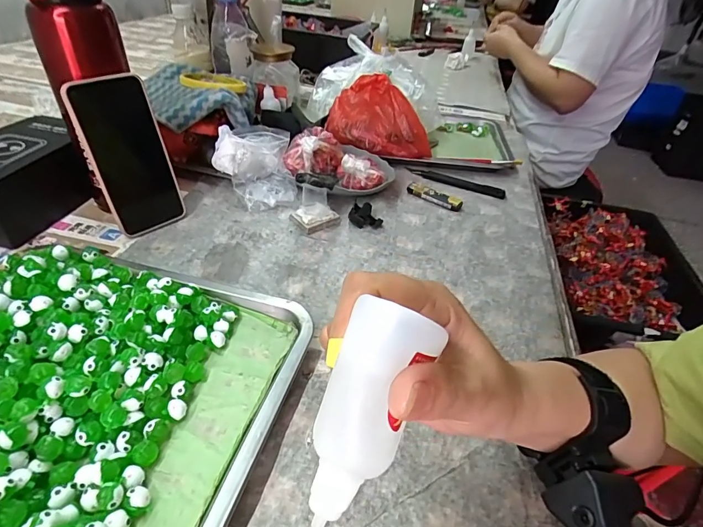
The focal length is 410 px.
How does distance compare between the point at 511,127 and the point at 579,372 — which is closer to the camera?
the point at 579,372

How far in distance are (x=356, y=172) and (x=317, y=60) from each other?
0.641 m

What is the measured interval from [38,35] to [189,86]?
0.206m

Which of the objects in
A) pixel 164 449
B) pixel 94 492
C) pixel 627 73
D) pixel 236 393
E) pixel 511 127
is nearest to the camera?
pixel 94 492

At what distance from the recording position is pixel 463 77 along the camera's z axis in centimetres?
105.5

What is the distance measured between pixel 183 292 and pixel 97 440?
0.129 m

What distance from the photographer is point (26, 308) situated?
31.9cm

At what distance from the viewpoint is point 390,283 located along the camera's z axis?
16.8 centimetres

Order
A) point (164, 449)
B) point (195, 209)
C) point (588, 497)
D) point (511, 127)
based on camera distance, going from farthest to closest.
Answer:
point (511, 127) → point (195, 209) → point (164, 449) → point (588, 497)

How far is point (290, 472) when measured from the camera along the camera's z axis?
0.917 feet

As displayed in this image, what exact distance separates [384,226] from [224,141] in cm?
23.5

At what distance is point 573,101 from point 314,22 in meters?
0.683

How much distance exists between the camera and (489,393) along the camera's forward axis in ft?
0.546

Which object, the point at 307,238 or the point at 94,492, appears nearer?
the point at 94,492

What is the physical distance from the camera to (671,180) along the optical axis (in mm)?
2167

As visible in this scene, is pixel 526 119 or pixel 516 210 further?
pixel 526 119

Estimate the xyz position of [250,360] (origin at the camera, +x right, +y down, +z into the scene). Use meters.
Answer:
(-0.085, 0.082, 0.345)

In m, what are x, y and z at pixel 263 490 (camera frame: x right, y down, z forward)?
(-0.058, 0.149, 0.269)

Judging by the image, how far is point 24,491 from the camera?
24.3cm

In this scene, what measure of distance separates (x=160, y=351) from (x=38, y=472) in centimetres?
10.2

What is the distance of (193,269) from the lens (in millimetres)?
433

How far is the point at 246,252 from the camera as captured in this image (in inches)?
18.12

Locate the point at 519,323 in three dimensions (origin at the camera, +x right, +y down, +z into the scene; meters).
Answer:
(0.163, 0.058, 0.398)
